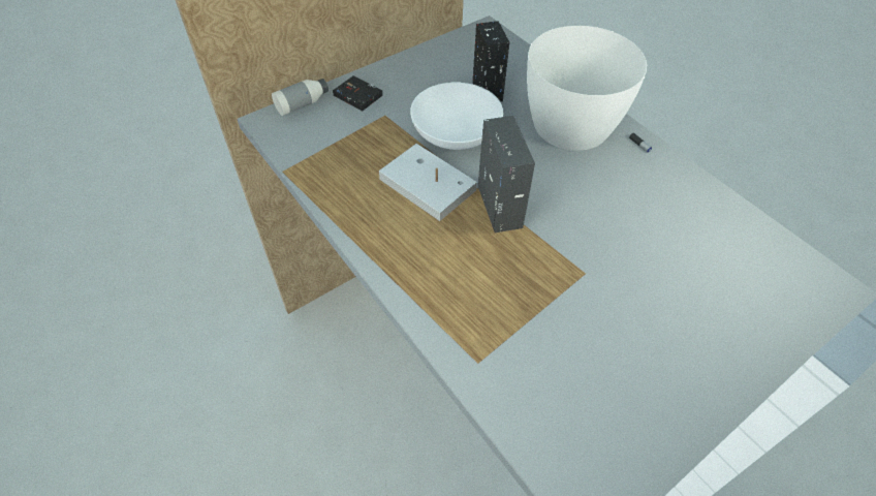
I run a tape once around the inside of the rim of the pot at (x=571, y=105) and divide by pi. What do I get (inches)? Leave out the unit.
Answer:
9
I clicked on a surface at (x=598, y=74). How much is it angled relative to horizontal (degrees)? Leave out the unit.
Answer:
77
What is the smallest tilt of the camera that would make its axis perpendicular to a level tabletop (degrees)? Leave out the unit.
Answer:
38
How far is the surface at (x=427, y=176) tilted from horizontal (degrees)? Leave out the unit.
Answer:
0
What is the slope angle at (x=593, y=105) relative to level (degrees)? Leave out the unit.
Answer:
86
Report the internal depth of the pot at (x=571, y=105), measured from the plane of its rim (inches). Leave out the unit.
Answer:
6
